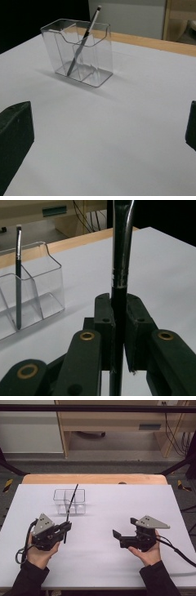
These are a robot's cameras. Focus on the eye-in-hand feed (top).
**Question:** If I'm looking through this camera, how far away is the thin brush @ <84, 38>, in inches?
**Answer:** approximately 13.1 in

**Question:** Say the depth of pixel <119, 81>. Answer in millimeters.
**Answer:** approximately 349 mm

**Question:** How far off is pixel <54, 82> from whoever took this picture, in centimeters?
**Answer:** approximately 37.5 cm

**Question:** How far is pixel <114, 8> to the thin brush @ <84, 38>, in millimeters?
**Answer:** approximately 1363 mm

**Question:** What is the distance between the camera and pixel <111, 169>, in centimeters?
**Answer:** approximately 21.7 cm

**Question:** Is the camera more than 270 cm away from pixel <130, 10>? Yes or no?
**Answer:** no

